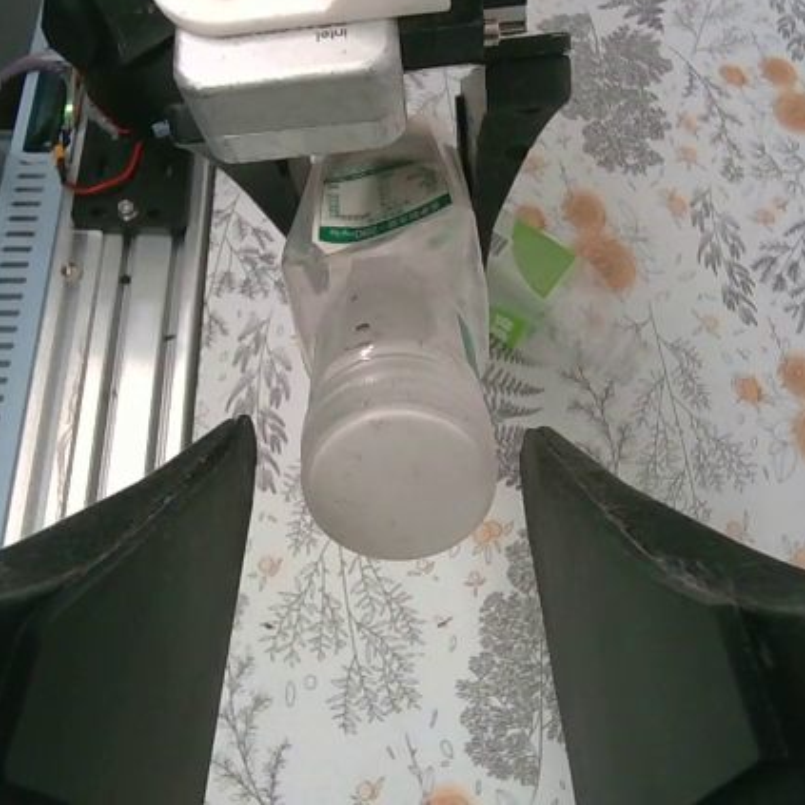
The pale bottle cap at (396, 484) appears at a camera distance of 5.8 inches.
